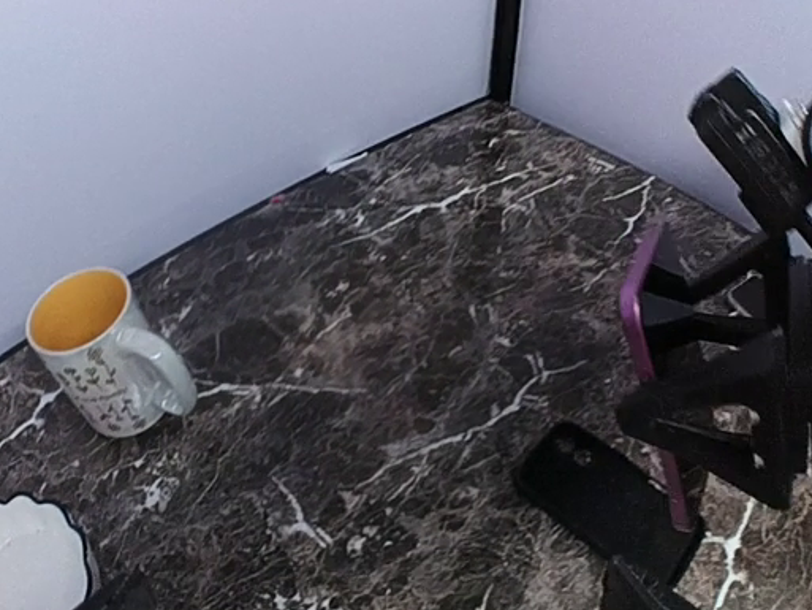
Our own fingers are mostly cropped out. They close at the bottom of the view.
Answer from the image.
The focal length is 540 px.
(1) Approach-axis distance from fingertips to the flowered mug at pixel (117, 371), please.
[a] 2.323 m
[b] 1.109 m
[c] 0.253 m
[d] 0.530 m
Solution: [c]
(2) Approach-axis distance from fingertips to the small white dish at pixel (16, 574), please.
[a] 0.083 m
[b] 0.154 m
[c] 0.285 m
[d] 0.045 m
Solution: [b]
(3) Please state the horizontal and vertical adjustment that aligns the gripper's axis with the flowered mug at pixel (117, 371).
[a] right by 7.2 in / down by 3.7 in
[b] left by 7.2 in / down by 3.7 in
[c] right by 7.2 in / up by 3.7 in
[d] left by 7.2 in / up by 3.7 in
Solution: [b]
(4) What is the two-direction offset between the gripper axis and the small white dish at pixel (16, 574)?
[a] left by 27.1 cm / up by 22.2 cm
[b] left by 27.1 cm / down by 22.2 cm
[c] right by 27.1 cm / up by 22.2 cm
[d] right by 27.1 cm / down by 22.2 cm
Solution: [b]
